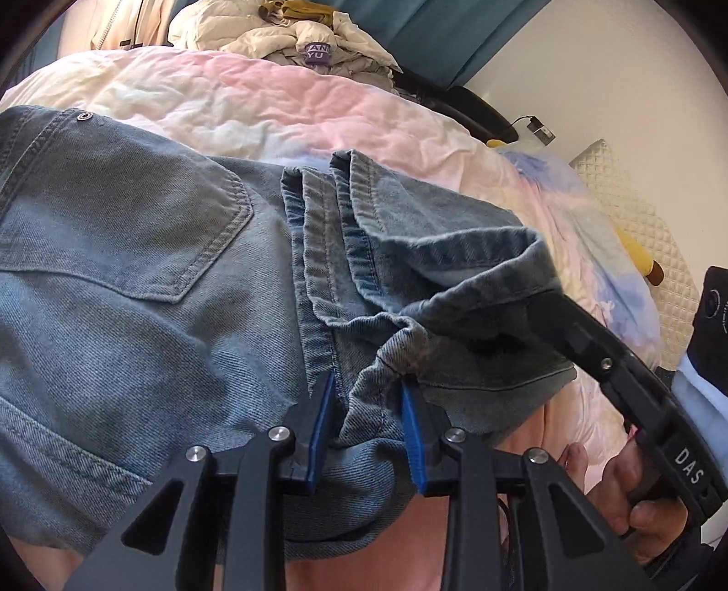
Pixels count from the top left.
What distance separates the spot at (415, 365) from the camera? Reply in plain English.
Approximately 11.7 cm.
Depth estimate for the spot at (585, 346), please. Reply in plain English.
The spot at (585, 346) sits about 7.9 cm away.
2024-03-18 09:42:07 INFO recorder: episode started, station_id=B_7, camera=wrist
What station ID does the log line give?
B_7
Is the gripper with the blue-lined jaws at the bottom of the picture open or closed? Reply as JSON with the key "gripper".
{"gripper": "open"}
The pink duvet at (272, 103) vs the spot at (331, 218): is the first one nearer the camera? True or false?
false
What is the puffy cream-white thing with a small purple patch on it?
It looks like a padded puffer jacket.
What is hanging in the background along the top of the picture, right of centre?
A teal curtain
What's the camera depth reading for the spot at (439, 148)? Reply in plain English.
That's 44.5 cm.
